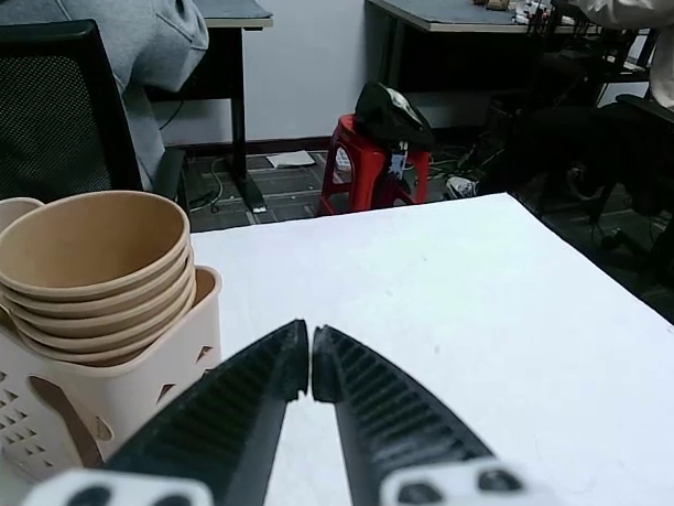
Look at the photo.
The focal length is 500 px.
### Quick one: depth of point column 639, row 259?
134.3 centimetres.

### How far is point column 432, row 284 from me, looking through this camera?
45.8 centimetres.

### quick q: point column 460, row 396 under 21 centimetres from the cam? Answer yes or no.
No.

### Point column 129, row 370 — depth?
19.0 centimetres.

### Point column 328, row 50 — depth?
176.8 centimetres.

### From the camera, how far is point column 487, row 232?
52.3 centimetres.

